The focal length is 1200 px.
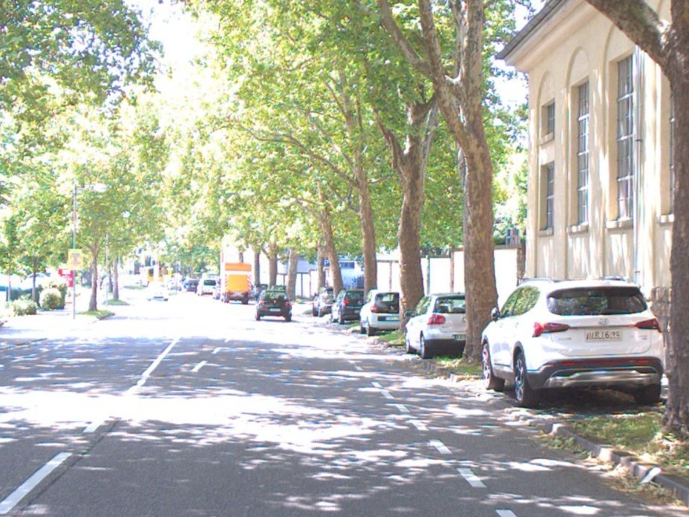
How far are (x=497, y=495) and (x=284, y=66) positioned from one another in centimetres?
2922

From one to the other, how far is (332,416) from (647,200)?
1070 centimetres

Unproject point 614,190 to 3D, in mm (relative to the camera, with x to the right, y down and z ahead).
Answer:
(5786, -1379, 25903)

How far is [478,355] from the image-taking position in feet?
76.2

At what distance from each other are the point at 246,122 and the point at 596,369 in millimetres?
30853

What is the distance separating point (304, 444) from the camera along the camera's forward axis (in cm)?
1182

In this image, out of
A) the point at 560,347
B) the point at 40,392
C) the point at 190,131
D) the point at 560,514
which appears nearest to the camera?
the point at 560,514

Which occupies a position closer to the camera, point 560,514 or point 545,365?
point 560,514

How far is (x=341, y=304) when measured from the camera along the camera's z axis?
5364 centimetres

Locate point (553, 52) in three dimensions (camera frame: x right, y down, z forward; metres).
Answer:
(5.37, -5.04, 31.00)

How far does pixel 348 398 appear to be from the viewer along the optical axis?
55.8ft

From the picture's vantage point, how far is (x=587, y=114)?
89.6ft

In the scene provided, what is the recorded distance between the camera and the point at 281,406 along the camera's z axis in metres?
15.5

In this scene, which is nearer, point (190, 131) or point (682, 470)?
point (682, 470)

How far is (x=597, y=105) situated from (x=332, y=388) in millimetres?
11213

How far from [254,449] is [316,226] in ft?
169

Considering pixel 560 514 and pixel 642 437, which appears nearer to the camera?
pixel 560 514

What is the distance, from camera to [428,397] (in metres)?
17.4

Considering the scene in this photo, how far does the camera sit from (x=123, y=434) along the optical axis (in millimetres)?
12229

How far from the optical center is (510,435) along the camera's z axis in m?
13.0

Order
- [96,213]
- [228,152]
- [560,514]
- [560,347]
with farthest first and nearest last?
[96,213]
[228,152]
[560,347]
[560,514]

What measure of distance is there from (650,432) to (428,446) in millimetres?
2231

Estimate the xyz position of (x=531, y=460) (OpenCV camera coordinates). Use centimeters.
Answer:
(174, 179, 1109)
